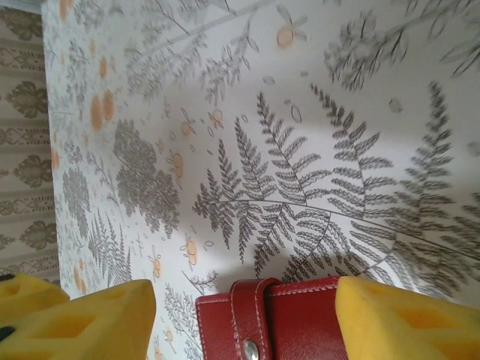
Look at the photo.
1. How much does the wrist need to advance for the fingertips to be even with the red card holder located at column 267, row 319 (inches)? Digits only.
1
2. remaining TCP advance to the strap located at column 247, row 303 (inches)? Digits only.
1
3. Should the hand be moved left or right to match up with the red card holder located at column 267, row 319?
right
